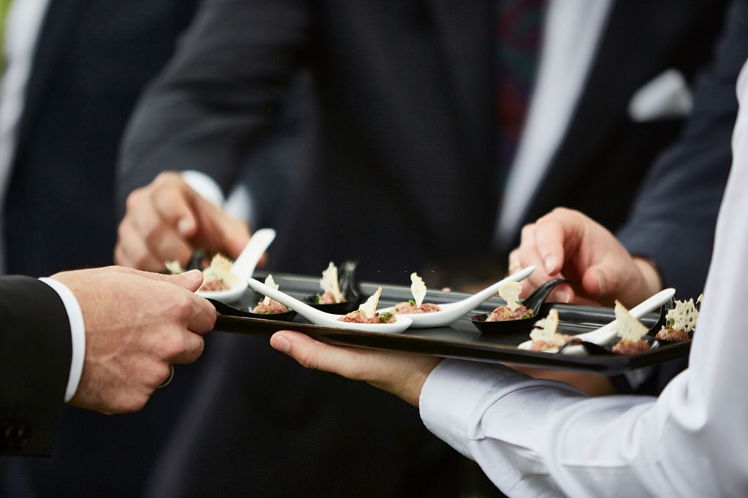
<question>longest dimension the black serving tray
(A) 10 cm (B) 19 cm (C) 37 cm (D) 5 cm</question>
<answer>(C)</answer>
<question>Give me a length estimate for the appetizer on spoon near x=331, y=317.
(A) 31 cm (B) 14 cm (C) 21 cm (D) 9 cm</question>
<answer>(B)</answer>
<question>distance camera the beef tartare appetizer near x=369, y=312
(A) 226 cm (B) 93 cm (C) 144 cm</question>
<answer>(B)</answer>
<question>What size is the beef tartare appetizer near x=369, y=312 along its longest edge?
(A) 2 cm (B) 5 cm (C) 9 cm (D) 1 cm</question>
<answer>(B)</answer>
